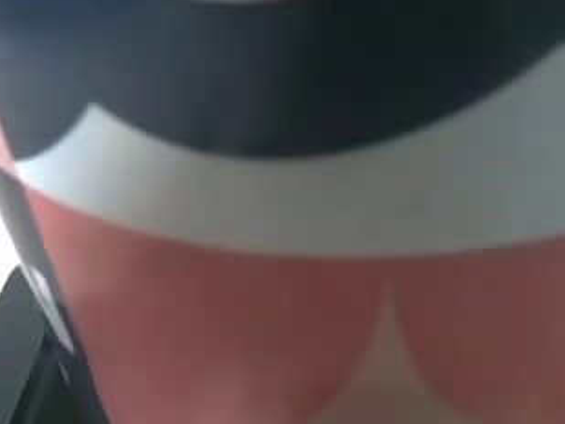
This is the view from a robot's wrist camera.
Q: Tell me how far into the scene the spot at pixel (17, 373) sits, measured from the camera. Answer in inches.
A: 2.5 inches, roughly.
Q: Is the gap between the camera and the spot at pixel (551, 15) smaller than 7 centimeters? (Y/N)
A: Y
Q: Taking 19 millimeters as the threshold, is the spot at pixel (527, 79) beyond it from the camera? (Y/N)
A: Y
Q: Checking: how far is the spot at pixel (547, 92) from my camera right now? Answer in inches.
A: Roughly 1.7 inches from the viewpoint.
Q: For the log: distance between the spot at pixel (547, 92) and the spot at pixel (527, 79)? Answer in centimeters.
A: roughly 0.2 centimeters
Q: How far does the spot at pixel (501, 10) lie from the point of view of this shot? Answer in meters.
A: The depth is 0.041 meters.
